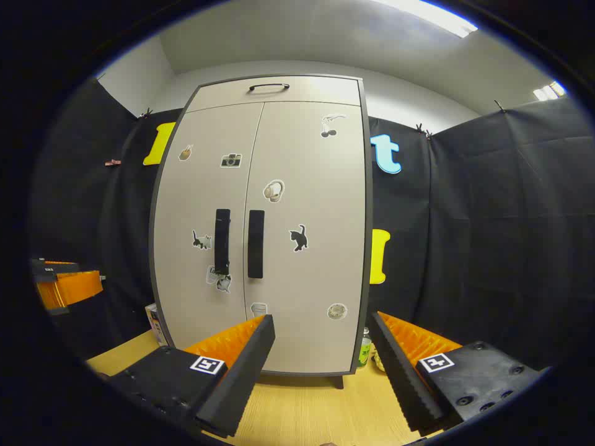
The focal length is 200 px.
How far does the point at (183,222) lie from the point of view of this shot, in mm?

409

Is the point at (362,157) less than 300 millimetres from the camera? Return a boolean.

False

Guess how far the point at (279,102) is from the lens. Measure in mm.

426

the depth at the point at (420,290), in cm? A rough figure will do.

92

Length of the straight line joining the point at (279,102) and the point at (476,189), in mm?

976

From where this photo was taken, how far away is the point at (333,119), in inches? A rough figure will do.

16

